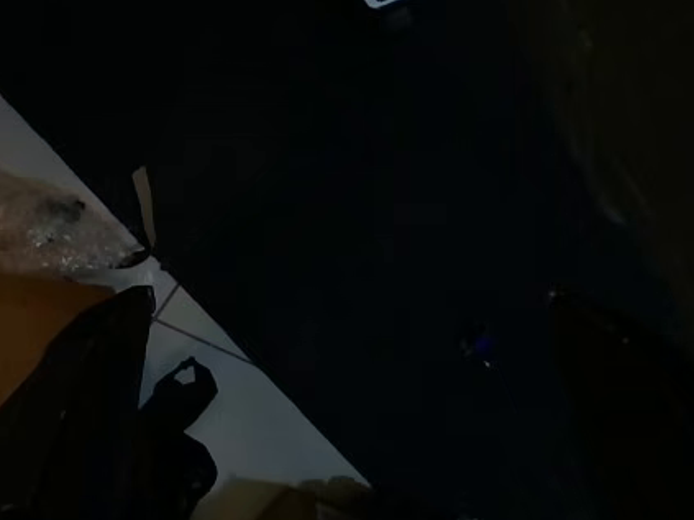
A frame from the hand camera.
The surface at (284, 492) — depth?
[A] 50 centimeters
[B] 96 centimeters

B

The surface at (222, 356) — depth?
[A] 81 centimeters
[B] 145 centimeters
[C] 261 centimeters
[D] 468 centimeters

A

The surface at (294, 461) — depth?
[A] 94 centimeters
[B] 49 centimeters

A

